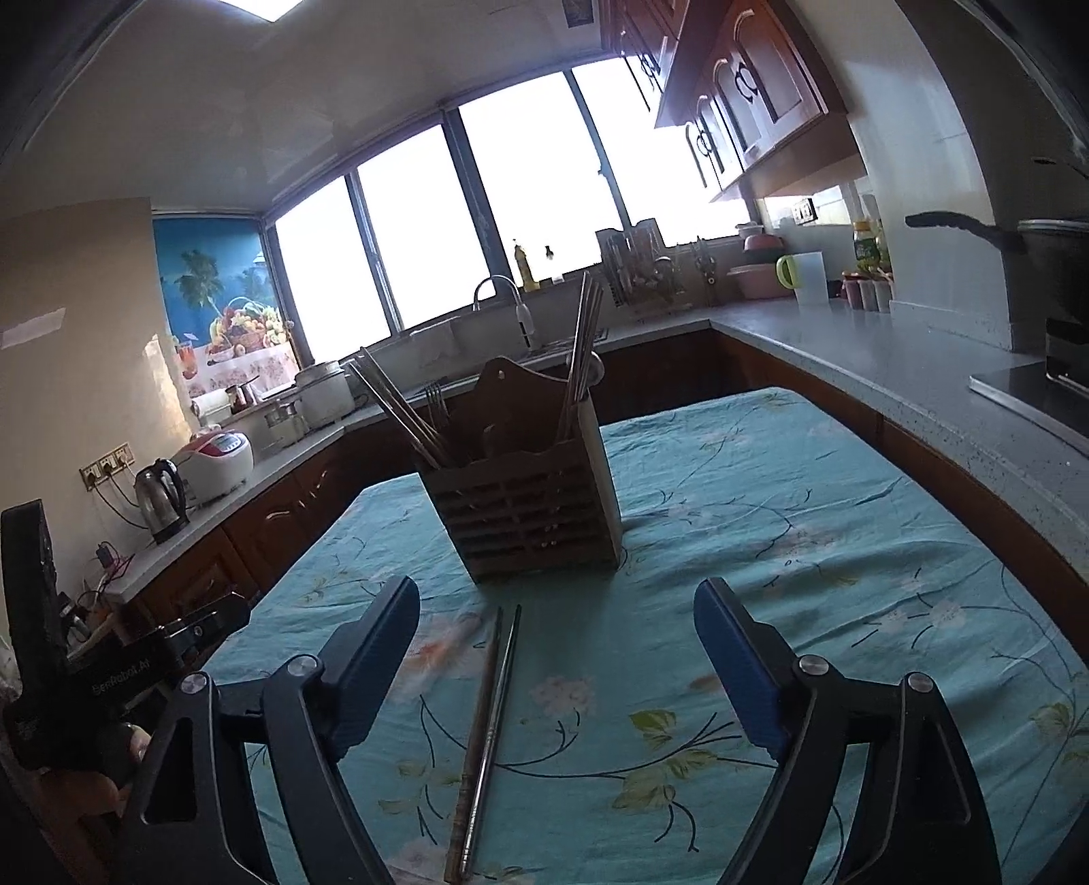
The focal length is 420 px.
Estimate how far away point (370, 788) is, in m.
0.184
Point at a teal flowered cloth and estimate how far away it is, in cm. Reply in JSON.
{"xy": [629, 773], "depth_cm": 17.0}
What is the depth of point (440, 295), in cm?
199.8
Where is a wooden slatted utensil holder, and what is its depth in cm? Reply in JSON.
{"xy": [535, 505], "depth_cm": 33.2}
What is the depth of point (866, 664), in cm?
16.7
